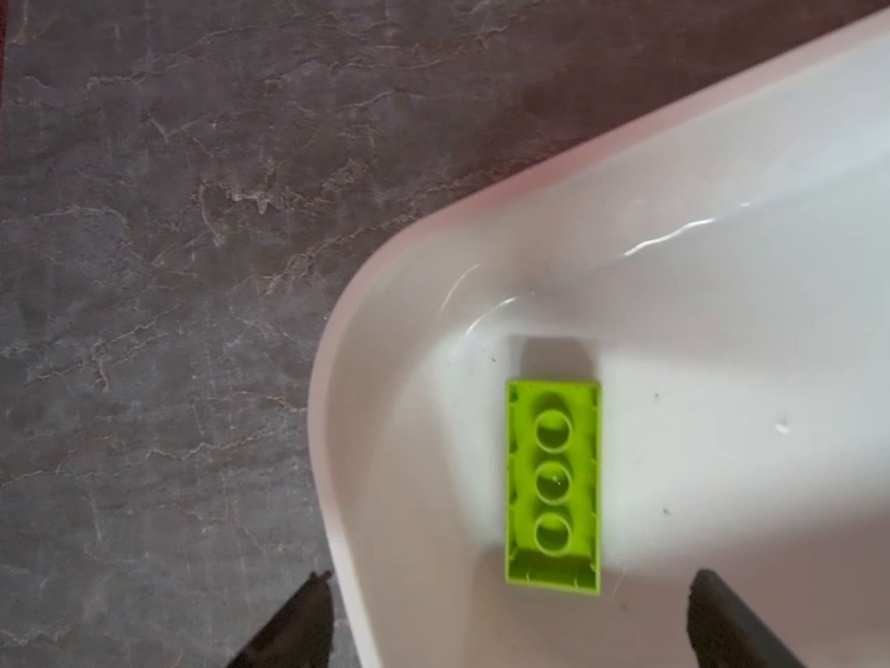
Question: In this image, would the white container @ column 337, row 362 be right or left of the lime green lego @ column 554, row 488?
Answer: left

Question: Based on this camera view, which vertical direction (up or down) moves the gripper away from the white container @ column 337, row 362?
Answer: down

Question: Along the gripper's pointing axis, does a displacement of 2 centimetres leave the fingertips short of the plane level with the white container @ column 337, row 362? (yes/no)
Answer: yes

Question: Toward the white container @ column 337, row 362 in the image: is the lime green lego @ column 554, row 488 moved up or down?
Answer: up

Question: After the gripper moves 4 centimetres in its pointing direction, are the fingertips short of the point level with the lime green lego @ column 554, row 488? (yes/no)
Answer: yes

